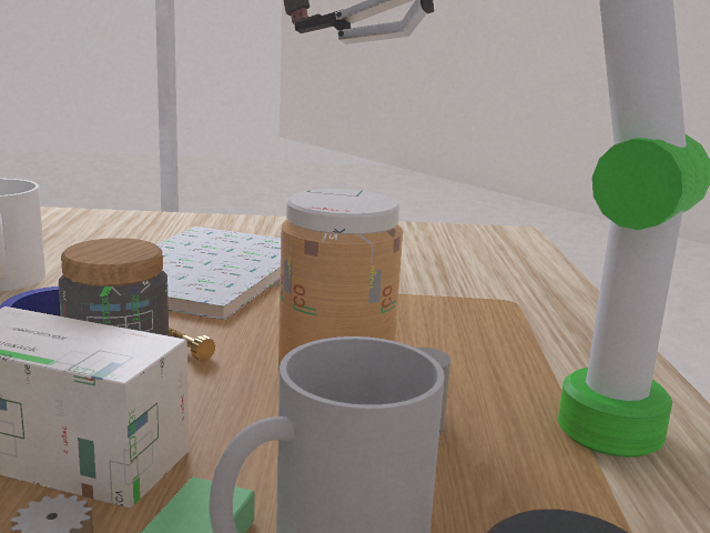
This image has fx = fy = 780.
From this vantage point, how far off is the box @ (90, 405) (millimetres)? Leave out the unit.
411
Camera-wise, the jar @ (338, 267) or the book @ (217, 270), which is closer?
jar
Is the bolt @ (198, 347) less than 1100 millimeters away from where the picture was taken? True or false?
true
